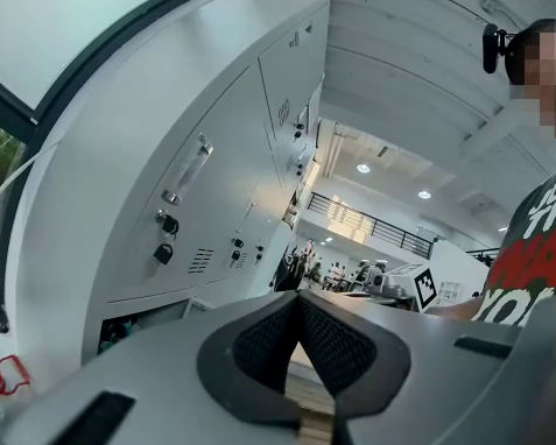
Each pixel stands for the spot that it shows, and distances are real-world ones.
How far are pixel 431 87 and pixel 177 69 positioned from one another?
2.046 m

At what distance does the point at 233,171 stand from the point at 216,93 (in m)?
0.172

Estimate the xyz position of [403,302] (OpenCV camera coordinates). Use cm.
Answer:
(19.5, 13.0, 22.9)

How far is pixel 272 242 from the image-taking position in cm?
109.7

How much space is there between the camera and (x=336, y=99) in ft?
5.315

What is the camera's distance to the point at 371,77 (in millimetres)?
1287

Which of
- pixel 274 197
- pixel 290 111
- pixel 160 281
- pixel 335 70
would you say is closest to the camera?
pixel 160 281

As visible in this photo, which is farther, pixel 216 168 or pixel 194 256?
pixel 194 256

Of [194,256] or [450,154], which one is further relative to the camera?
[450,154]

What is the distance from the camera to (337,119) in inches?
68.33

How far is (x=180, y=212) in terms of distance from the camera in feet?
0.893

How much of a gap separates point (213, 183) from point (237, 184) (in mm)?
93

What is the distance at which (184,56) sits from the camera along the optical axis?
0.227 meters

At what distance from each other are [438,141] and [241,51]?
7.771 ft

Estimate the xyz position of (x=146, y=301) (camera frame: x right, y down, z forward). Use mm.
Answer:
(-230, 140, 263)

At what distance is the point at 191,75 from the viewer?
20.6 cm

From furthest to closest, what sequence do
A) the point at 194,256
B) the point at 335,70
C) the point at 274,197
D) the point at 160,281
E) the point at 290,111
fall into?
the point at 335,70, the point at 274,197, the point at 290,111, the point at 194,256, the point at 160,281

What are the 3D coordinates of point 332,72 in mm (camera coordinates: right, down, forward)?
(561, -1590, 1444)

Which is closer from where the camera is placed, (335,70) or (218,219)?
(218,219)

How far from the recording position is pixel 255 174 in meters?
0.480

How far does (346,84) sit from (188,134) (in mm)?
2074

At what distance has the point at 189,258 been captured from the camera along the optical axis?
348 mm

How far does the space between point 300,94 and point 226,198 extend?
43.3cm
